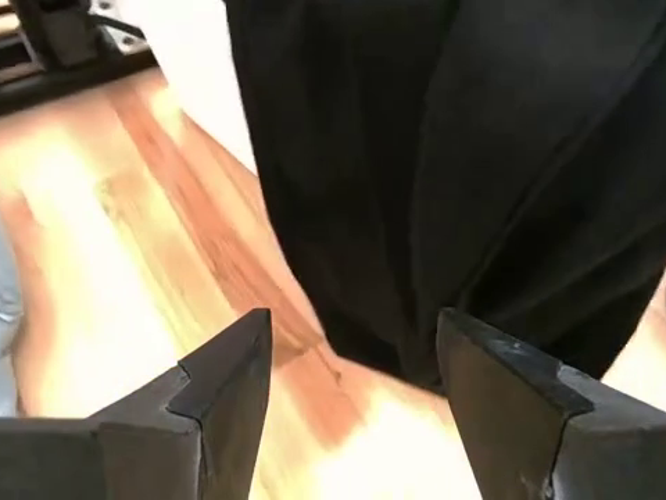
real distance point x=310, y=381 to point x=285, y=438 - 3.8 centimetres
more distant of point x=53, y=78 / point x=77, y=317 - point x=53, y=78
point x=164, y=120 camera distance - 38.3 centimetres
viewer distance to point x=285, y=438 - 26.9 centimetres
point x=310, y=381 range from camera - 28.8 centimetres
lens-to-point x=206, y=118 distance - 35.5 centimetres
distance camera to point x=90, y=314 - 29.0 centimetres
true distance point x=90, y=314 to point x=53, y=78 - 21.5 centimetres
